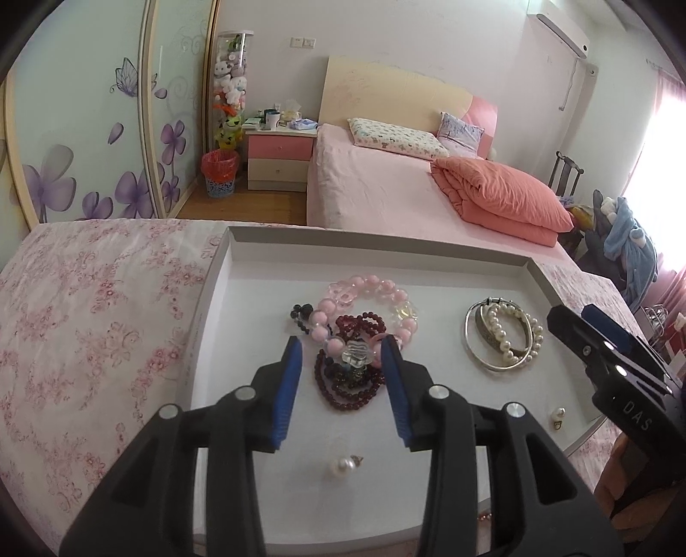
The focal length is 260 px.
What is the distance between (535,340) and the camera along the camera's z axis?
0.19 m

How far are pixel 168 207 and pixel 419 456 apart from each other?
1.67 metres

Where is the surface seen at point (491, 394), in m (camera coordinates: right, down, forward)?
(0.110, 0.085, 0.159)

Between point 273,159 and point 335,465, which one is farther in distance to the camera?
point 273,159

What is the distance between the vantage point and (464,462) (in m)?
0.05

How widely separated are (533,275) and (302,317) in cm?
26.0

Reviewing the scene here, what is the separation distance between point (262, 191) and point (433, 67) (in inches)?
64.24

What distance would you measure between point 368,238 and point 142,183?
1.35 metres

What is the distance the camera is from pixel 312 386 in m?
0.15

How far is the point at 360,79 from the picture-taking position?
1.46 metres

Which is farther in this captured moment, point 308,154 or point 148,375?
point 308,154

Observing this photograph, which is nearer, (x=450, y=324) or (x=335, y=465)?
(x=335, y=465)

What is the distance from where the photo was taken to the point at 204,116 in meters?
1.48

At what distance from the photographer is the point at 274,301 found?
18.7cm

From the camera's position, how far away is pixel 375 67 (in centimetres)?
140.8

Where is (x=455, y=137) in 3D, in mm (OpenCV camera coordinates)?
(865, -1086, 1673)

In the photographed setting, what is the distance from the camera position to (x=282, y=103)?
1.58m

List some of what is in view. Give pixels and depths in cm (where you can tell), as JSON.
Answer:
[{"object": "flowered cloth", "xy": [94, 309]}, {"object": "shallow white tray", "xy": [239, 274], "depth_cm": 19.7}]
